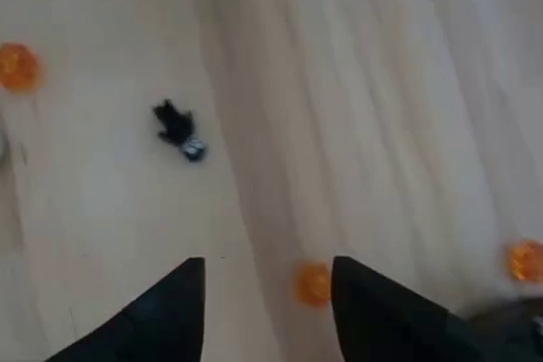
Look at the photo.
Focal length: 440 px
vertical aim offset for the orange trinket, gripper frame - Down: 6.7 cm.
the orange trinket lateral displacement - Right: 3.8 cm.
